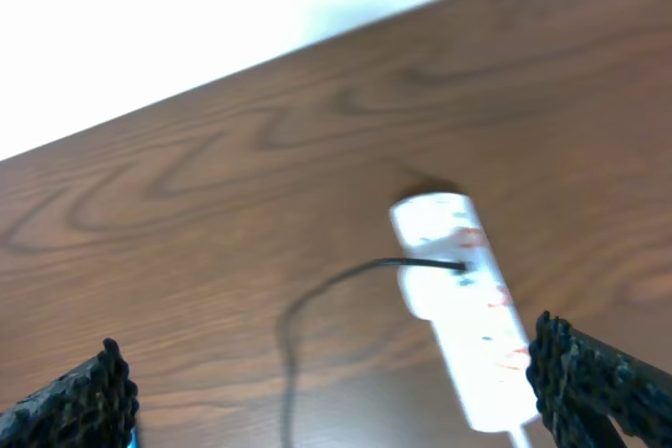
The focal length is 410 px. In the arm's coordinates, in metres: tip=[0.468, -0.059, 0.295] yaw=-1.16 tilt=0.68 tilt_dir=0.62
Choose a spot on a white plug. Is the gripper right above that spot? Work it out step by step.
White plug: at (462, 300)
Where the gripper would land: (368, 332)
Offset right in the image ≈ 0.077 m
Offset up in the image ≈ 0.027 m
Image right, in the arm's axes = (cos(yaw), sin(yaw)) = (cos(-1.16), sin(-1.16)) = (0.399, -0.917)
Image up, in the arm's axes = (-sin(yaw), cos(yaw)) = (0.917, 0.399)
Move = offset right × image right + offset up × image up = 0.077 × (0.399, -0.917) + 0.027 × (0.917, 0.399) = (0.055, -0.060) m
Goal = tip + move = (0.468, -0.059) + (0.055, -0.060) = (0.523, -0.119) m
Length of the move = √(0.055² + (-0.060)²) = 0.081 m
Lined up (within 0.02 m)? 0.081 ≥ 0.02, so no
